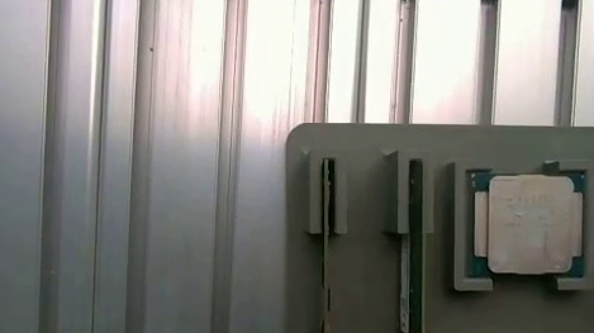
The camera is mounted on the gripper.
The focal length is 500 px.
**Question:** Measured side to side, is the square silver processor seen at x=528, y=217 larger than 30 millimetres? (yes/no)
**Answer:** Yes.

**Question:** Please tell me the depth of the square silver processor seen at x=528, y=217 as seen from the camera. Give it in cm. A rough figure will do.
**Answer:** Somewhere near 22 centimetres.

